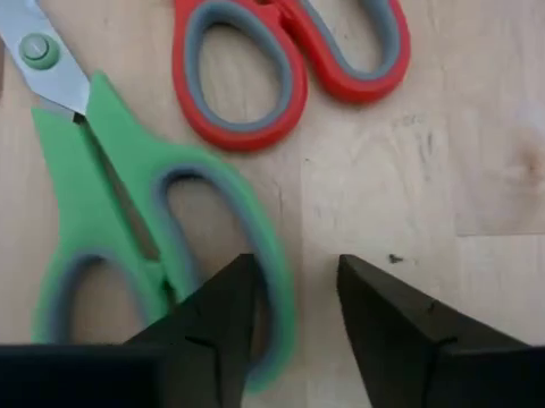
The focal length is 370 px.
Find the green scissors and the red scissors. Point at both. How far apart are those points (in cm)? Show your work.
Green scissors: at (84, 122), depth ≈ 10.2 cm
Red scissors: at (276, 22), depth ≈ 10.3 cm
Difference in the image plane ≈ 6.1 cm
Depth difference = 10.3 - 10.2 = 0.1 cm
Total distance = √(difference in the image plane² + depth difference²) = √(6.1² + 0.1²) = 6.1 cm
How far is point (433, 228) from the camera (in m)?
0.11
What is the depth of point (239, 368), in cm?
7.7
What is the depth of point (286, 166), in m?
0.11
